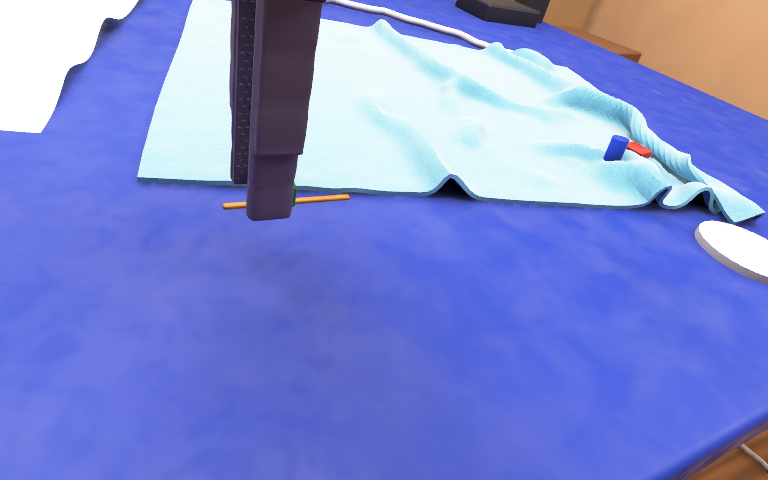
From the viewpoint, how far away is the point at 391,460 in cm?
23.1

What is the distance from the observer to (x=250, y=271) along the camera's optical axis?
0.32 m

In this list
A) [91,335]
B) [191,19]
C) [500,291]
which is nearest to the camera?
[91,335]

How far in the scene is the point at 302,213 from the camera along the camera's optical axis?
1.258 feet

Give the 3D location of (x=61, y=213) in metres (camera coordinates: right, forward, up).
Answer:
(-0.220, 0.323, 0.018)

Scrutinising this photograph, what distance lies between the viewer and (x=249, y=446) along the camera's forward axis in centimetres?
22.2

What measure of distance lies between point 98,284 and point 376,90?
1.476ft

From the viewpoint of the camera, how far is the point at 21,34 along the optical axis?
1.775 ft

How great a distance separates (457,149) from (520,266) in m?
0.20

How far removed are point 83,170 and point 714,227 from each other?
0.61 m

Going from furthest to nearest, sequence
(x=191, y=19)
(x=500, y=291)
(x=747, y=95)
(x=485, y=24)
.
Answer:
(x=747, y=95) > (x=485, y=24) > (x=191, y=19) > (x=500, y=291)

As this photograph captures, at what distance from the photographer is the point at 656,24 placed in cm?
198.7

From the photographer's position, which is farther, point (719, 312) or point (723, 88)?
point (723, 88)

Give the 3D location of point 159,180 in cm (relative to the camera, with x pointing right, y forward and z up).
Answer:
(-17.7, 37.3, 4.7)

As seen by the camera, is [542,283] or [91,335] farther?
[542,283]

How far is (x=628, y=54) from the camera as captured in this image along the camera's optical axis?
6.049ft

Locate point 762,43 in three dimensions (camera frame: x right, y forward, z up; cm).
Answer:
(133.9, 167.5, 69.5)

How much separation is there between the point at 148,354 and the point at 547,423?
0.22 m

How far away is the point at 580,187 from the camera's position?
1.750 ft

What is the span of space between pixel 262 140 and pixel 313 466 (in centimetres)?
15.7

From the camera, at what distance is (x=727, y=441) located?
11.45 inches

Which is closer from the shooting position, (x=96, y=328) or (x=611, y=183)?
(x=96, y=328)

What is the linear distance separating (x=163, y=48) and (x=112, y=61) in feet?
0.28
